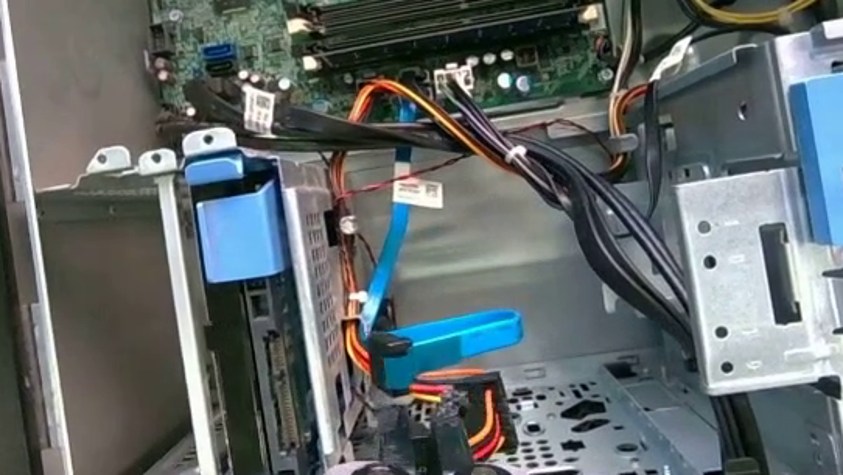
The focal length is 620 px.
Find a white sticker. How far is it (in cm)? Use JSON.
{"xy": [417, 192], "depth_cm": 28.8}
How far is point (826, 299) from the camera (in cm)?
17.2
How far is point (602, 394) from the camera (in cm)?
30.3
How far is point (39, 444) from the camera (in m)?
0.187
